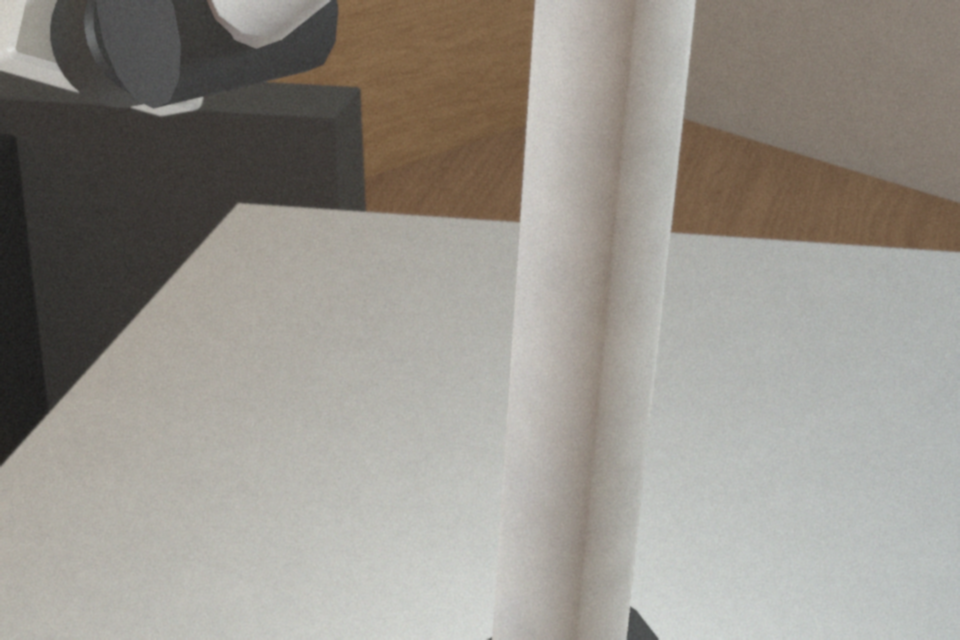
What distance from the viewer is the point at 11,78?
303.3 cm

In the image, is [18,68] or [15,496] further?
[15,496]

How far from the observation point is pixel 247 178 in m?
2.92

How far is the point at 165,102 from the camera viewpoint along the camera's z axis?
843 millimetres

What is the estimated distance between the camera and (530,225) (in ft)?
2.39

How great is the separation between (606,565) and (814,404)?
0.76 m

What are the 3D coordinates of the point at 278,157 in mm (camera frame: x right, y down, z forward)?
(-280, -226, 2901)

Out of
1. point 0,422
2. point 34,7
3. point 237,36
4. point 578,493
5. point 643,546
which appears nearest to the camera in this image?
point 578,493

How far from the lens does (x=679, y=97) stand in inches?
27.66

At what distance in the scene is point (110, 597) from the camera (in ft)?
4.26

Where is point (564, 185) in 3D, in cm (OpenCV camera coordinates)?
(2.9, -4.6, 70.9)

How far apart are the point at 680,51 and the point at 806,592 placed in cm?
66.4

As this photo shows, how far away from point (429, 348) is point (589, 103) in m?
0.94

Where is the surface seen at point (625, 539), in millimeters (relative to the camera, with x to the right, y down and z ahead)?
(55, 83, 789)

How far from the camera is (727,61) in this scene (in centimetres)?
451.0

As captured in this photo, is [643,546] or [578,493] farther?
[643,546]

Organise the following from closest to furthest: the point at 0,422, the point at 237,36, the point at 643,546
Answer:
the point at 237,36 < the point at 643,546 < the point at 0,422

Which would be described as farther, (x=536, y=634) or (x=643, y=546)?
(x=643, y=546)

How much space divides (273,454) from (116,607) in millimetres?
211

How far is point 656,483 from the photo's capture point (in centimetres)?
141.8

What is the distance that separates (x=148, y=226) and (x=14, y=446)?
0.38 metres

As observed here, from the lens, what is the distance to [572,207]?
71.1cm

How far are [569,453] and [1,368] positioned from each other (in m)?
2.35
